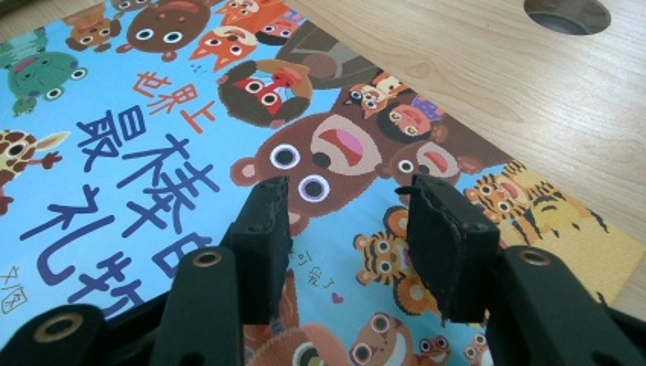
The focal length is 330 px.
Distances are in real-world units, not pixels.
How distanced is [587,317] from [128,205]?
0.129 metres

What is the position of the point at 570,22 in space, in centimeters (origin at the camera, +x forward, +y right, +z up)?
(19.8, 15.0, 9.7)

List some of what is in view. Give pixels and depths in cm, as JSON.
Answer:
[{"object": "animal book", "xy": [154, 128], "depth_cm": 13.6}]

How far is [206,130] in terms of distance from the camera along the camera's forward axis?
5.29 inches

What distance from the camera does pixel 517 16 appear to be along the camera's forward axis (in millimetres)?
196

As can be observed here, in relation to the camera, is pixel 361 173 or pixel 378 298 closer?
pixel 378 298

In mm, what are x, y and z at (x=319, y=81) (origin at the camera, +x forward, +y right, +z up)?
(147, -1, 45)

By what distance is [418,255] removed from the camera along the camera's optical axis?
0.093m

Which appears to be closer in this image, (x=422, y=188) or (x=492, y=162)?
(x=422, y=188)

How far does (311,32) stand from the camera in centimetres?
16.5

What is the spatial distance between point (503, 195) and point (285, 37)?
4.82 inches

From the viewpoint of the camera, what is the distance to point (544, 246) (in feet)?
0.345

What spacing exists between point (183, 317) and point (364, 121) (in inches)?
4.02

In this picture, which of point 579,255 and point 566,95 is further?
point 566,95

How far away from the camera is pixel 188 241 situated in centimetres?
11.0

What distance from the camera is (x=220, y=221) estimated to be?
113 millimetres

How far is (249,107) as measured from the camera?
14.0cm

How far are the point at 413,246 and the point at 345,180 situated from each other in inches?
1.36
